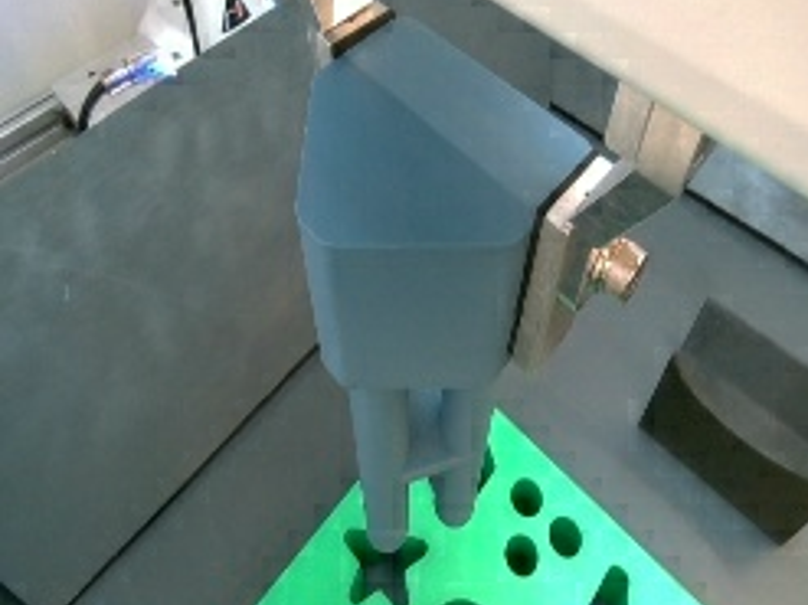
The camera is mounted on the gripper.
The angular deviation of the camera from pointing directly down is 42 deg.
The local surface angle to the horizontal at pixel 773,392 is 50 deg.
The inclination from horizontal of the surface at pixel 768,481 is 89 deg.
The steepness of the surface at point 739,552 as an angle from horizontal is 0 deg.
